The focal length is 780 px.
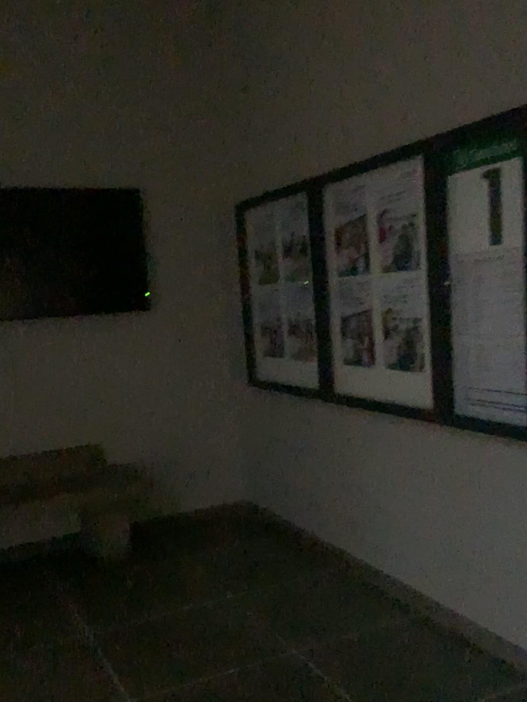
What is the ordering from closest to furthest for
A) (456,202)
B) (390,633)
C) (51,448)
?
1. (456,202)
2. (390,633)
3. (51,448)

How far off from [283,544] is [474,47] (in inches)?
112

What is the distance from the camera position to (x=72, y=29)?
181 inches

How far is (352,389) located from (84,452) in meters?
1.80

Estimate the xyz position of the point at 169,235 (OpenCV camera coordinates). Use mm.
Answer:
(-589, -721, 4911)

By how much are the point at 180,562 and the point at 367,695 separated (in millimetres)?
1735

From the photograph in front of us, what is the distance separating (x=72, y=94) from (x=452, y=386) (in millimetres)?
2889

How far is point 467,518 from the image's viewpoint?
10.2 feet

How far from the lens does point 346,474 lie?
13.1 ft

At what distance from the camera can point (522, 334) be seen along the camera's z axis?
8.94 ft

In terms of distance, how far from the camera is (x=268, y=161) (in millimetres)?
4470

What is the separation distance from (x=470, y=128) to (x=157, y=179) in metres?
2.45

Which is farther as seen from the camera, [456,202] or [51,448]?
[51,448]

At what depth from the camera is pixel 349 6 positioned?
3541 millimetres

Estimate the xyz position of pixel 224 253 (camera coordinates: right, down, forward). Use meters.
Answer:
(-0.25, -0.62, 4.98)

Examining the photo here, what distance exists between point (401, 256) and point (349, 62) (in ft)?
3.13

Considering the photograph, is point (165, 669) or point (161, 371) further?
point (161, 371)

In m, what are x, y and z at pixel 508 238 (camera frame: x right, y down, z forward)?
(0.85, -0.39, 2.75)

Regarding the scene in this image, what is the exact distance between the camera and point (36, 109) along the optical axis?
14.8 ft

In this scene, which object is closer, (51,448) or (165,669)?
(165,669)

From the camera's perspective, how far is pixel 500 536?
2.94 meters

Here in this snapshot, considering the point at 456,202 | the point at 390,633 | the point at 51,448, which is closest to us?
the point at 456,202

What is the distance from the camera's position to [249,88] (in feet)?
15.2
